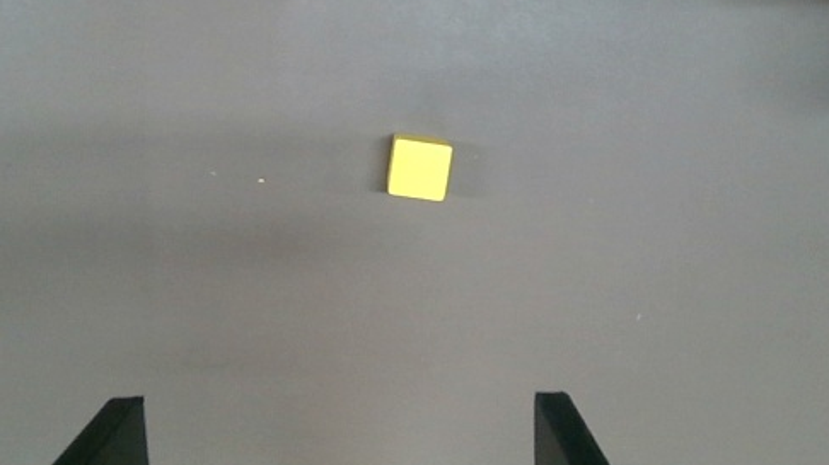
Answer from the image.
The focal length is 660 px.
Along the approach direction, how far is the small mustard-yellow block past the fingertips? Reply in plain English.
The along-axis distance from the fingertips to the small mustard-yellow block works out to 41.4 cm.
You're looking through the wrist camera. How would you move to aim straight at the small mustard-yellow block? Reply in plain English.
To center the small mustard-yellow block on the tool axis, the gripper moves 4.6 cm to the right and 1.4 cm up.
